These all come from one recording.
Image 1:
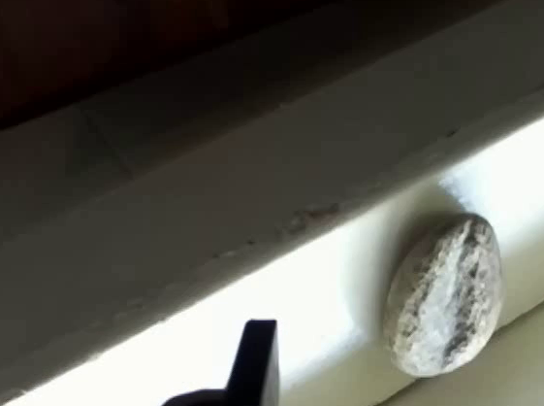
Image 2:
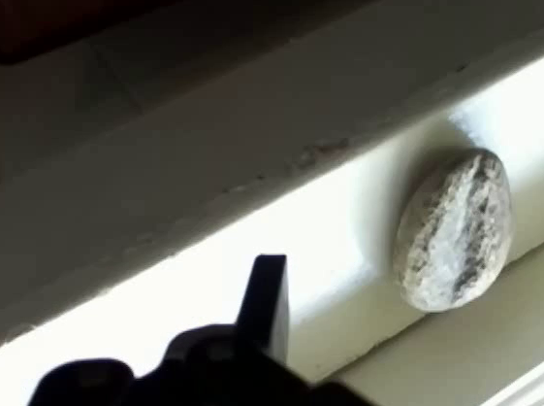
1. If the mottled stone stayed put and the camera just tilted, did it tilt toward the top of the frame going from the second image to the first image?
yes
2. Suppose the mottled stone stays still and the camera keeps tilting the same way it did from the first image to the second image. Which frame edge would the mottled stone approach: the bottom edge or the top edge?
the top edge
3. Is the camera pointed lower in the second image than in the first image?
yes
